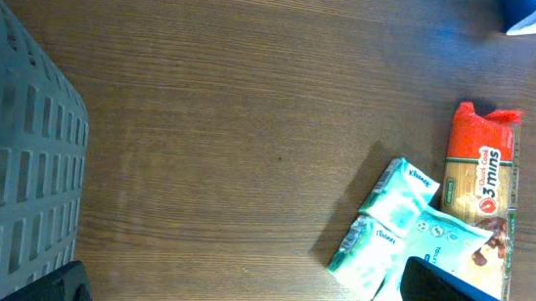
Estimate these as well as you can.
Projected onto the approach axis, the distance from the fingertips to the snack bag seen at (479, 189) comes to 243 mm.
To grasp the snack bag seen at (479, 189), the jaws have to slide right.
